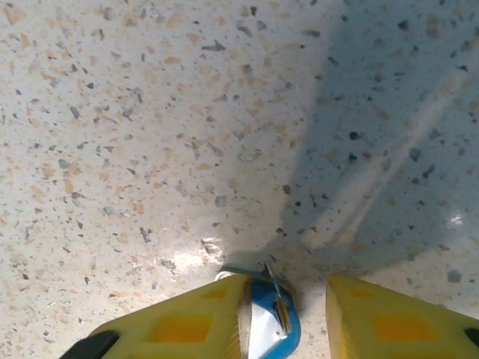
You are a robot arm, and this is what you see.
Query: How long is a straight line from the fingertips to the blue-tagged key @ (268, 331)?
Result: 1.7 cm
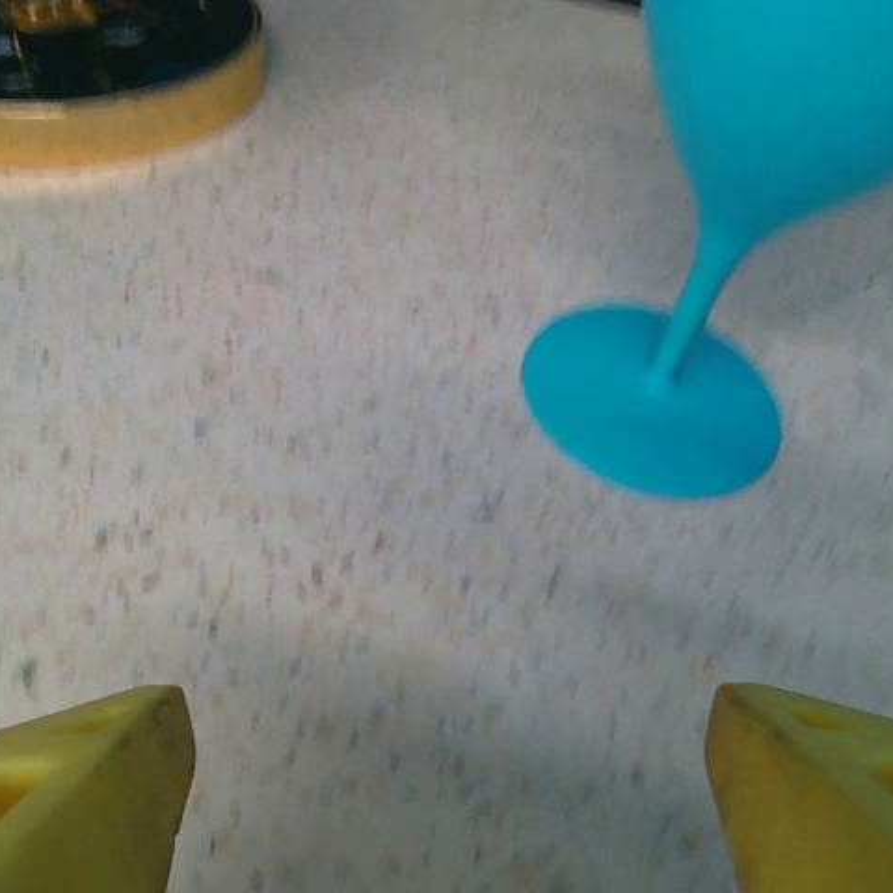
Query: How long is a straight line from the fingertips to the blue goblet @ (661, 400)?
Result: 13.4 cm
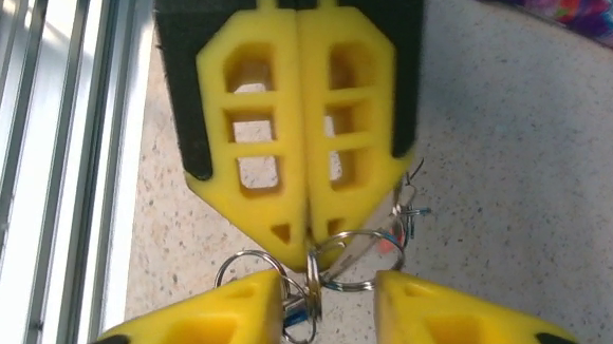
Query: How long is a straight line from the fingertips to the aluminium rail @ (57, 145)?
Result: 27.1 cm
